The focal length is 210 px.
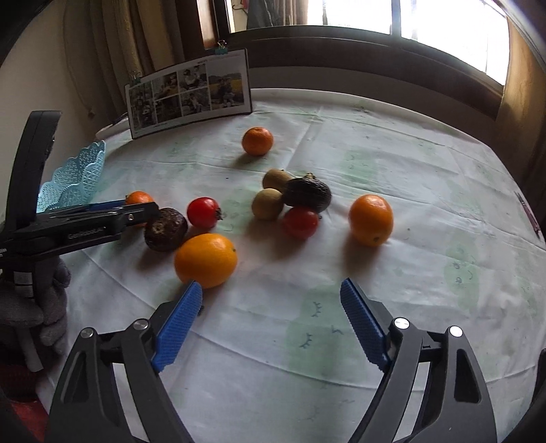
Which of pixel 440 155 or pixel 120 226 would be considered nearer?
pixel 120 226

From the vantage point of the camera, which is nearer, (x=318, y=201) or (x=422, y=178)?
(x=318, y=201)

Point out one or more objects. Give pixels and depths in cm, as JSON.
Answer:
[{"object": "yellow-orange citrus", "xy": [205, 259], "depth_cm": 12.3}, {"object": "dark wrinkled fruit", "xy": [166, 229], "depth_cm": 15.6}]

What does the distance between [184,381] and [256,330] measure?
0.196 ft

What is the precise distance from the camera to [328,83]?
1.881 feet

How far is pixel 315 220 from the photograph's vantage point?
0.15 m

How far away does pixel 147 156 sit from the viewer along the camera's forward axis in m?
0.30

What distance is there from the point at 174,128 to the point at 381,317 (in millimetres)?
471

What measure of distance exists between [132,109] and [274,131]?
1.150 feet

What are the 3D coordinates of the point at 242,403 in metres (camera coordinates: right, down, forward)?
(-0.016, 0.102, 0.087)

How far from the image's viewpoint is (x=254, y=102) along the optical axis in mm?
420

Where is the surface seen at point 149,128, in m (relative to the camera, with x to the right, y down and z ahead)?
(-0.273, -0.217, 0.381)

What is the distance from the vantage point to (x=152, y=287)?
0.14 metres

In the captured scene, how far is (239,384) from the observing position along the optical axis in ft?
0.31

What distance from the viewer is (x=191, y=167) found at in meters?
0.25

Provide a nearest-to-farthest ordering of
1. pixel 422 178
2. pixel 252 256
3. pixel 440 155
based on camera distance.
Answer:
1. pixel 252 256
2. pixel 422 178
3. pixel 440 155

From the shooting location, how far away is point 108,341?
57 mm

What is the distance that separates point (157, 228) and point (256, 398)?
0.14 metres
